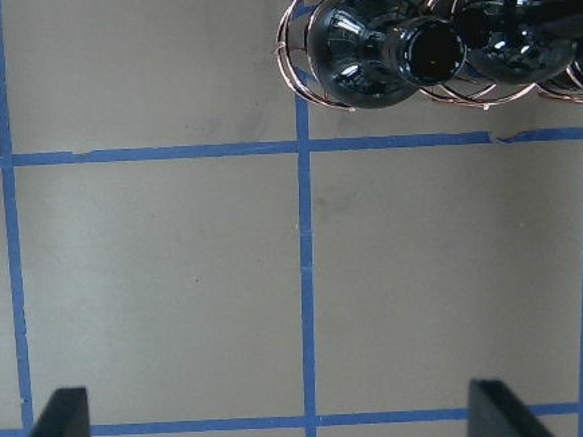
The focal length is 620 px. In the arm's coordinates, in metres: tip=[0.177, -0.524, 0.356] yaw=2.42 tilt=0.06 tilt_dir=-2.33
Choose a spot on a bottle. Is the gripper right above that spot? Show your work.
Bottle: pixel (375, 47)
Spot straight below the gripper: (243, 213)
Error right in the picture ≈ 0.066 m
Error up in the picture ≈ 0.109 m
Picture right, in the arm's axes = (cos(yaw), sin(yaw)) = (cos(2.42), sin(2.42)) = (-0.751, 0.661)
Picture up, in the arm's axes = (-sin(yaw), cos(yaw)) = (-0.661, -0.751)
Move = error right · picture right + error up · picture up = 0.066 · (-0.751, 0.661) + 0.109 · (-0.661, -0.751) = (-0.122, -0.038) m
New position = tip + move = (0.177, -0.524) + (-0.122, -0.038) = (0.055, -0.562) m
Length of the move = √((-0.122)² + (-0.038)²) = 0.128 m
Lined up (within 0.02 m)? 0.128 ≥ 0.02, so no
